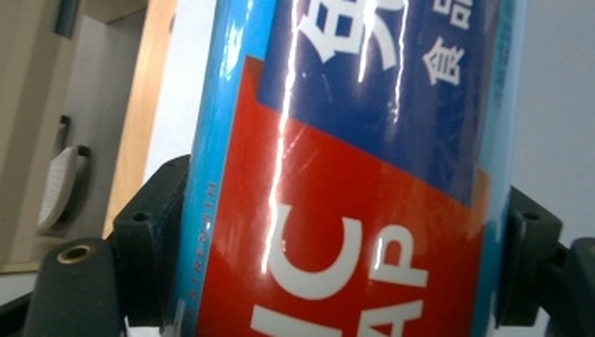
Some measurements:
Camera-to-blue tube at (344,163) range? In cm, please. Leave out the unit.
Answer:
5.9
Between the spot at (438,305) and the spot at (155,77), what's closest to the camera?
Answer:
spot at (438,305)
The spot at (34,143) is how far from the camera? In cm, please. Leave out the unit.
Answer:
111.5
